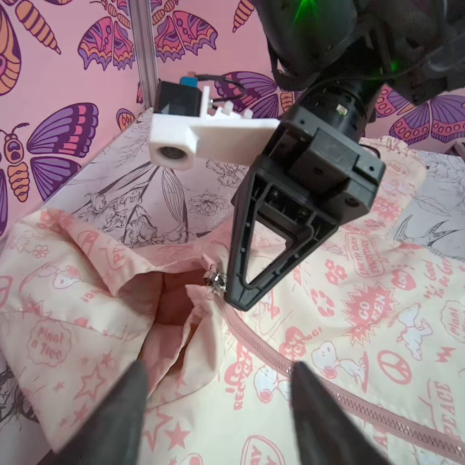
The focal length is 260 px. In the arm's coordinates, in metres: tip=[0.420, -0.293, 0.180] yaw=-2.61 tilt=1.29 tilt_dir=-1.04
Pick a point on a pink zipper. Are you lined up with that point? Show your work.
Pink zipper: pixel (427, 438)
Spot straight below the gripper: (220, 455)
Error right in the picture ≈ 0.175 m
Error up in the picture ≈ 0.012 m
Picture right, in the arm's axes = (cos(yaw), sin(yaw)) = (cos(-2.61), sin(-2.61)) = (-0.862, -0.507)
Picture up, in the arm's axes = (-sin(yaw), cos(yaw)) = (0.507, -0.862)
Move = error right × picture right + error up × picture up = 0.175 × (-0.862, -0.507) + 0.012 × (0.507, -0.862) = (-0.145, -0.099) m
Target = tip + move = (0.420, -0.293) + (-0.145, -0.099) = (0.275, -0.392) m
Length of the move = √((-0.145)² + (-0.099)²) = 0.176 m
Lined up (within 0.02 m)? 0.176 ≥ 0.02, so no
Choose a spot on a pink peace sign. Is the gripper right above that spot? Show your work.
Pink peace sign: pixel (394, 365)
Spot straight below the gripper: (220, 455)
Error right in the picture ≈ 0.172 m
Error up in the picture ≈ 0.066 m
Picture right, in the arm's axes = (cos(yaw), sin(yaw)) = (cos(-2.61), sin(-2.61)) = (-0.862, -0.507)
Picture up, in the arm's axes = (-sin(yaw), cos(yaw)) = (0.507, -0.862)
Move = error right × picture right + error up × picture up = 0.172 × (-0.862, -0.507) + 0.066 × (0.507, -0.862) = (-0.115, -0.144) m
Target = tip + move = (0.420, -0.293) + (-0.115, -0.144) = (0.305, -0.437) m
Length of the move = √((-0.115)² + (-0.144)²) = 0.184 m
Lined up (within 0.02 m)? 0.184 ≥ 0.02, so no
